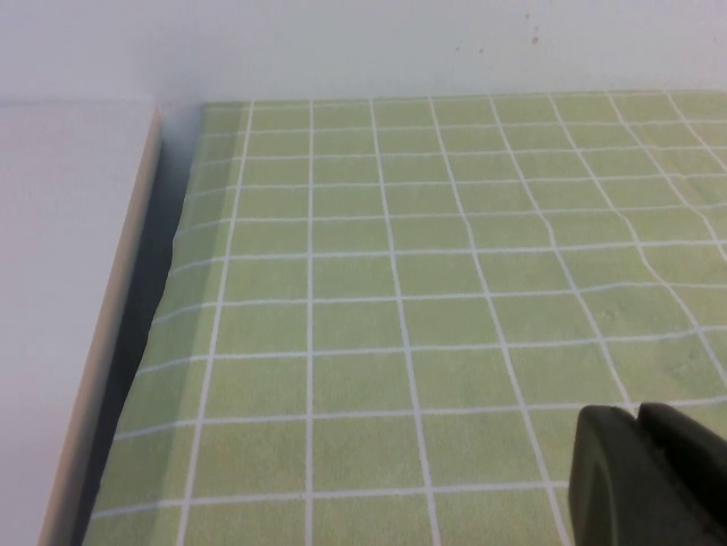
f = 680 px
the surface at (320, 385) range from camera:
34.0 centimeters
range to the surface at (617, 489):
8.4 centimeters
the surface at (311, 113) depth:
57.6 centimeters
depth to the surface at (57, 338):
36.9 centimeters
the surface at (632, 403) distance from viewpoint:
32.8 centimeters
the surface at (138, 31) depth from viewpoint:
53.9 centimeters
